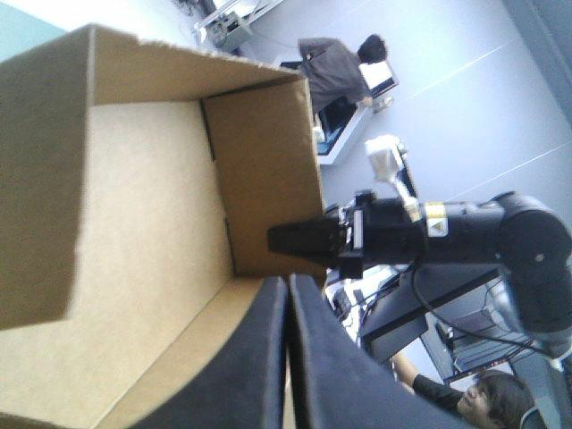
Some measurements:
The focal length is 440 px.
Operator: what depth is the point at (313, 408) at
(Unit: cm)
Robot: 6.2
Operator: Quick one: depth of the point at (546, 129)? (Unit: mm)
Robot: 3595
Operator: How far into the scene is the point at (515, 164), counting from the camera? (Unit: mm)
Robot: 3679
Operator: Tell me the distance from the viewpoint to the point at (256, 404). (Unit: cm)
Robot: 6.3
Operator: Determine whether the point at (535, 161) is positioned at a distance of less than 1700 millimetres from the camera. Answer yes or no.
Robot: No
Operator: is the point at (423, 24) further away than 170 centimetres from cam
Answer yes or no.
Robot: Yes
